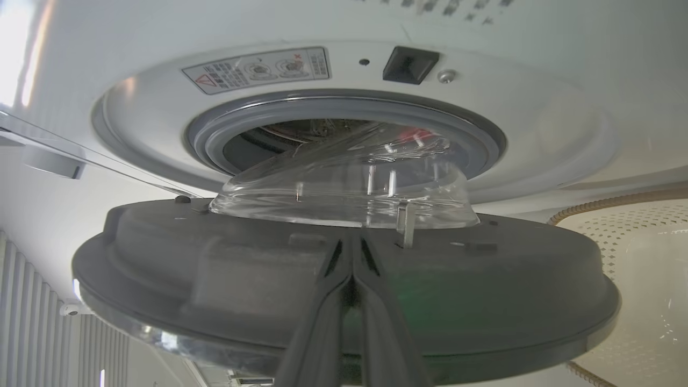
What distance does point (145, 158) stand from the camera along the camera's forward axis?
28.1cm

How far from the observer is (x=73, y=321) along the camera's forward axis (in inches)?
61.84
